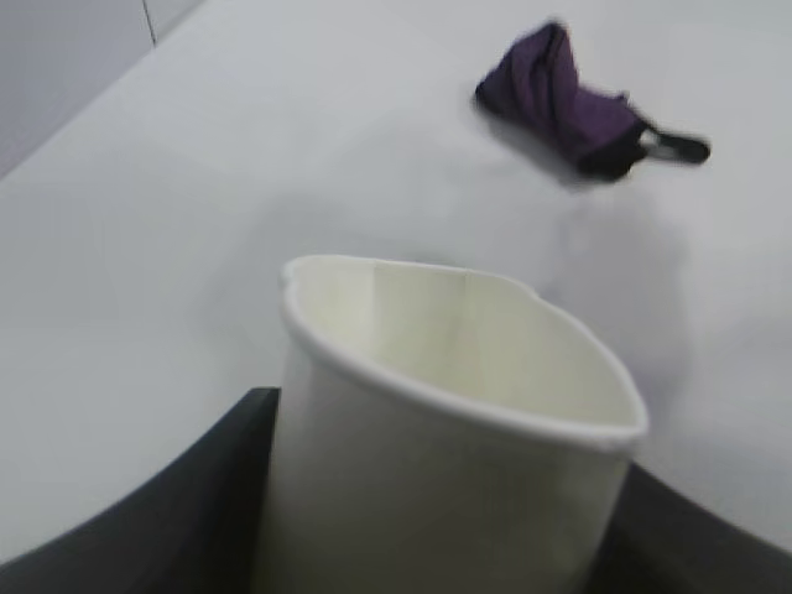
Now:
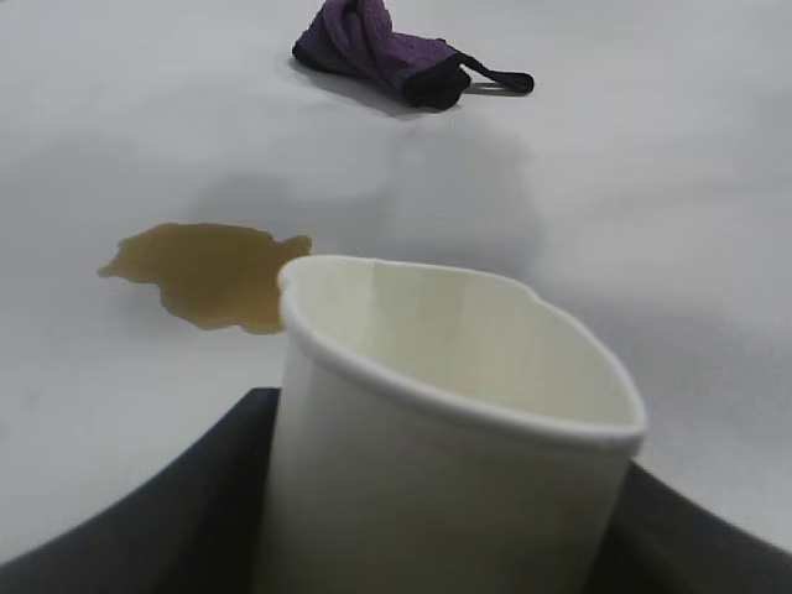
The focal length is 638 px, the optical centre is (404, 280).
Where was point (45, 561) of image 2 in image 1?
on the gripper
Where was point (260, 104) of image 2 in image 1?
[442, 155]
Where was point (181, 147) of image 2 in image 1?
[375, 209]
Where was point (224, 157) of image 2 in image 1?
[411, 225]
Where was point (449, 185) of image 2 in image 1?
[609, 278]
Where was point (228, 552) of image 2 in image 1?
on the gripper
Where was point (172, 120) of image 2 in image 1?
[366, 173]
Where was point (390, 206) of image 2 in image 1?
[553, 298]
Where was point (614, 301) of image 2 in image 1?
[743, 436]
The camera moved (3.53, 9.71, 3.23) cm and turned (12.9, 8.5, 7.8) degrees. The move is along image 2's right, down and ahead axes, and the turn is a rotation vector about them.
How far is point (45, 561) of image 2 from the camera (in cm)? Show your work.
Same point in image 1: it moves with the camera, so can't triangulate
Estimated depth ≈ 6.6 cm
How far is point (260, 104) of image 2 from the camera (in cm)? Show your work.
Same point in image 1: (442, 155)
Lens distortion: small
Without the rotation = (442, 155) rotated by (-12.9, -8.5, -7.8) degrees = (340, 302)
Disparity in y = 302 - 104 = 198 px
Pixels from centre = 302 - 280 = 22 px
Depth = (focal length × move down - pixels from centre × move ahead) / disparity = (638 × 9.71 - 22 × 3.23) / 198 = (6194.98 - 71.06) / 198 = 6123.92 / 198 = 30.9 cm
